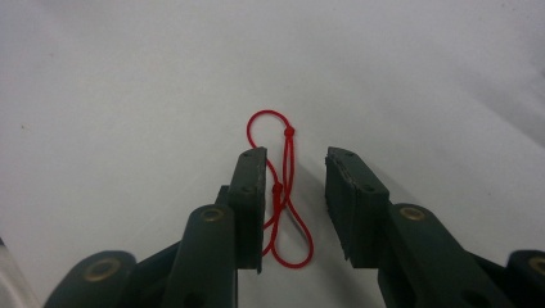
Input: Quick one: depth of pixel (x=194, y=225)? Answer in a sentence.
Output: The depth of pixel (x=194, y=225) is 6cm.
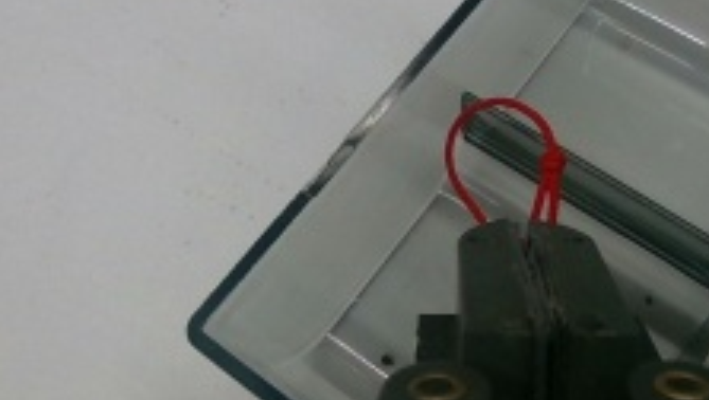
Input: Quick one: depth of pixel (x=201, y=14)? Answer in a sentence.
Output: The depth of pixel (x=201, y=14) is 18cm.
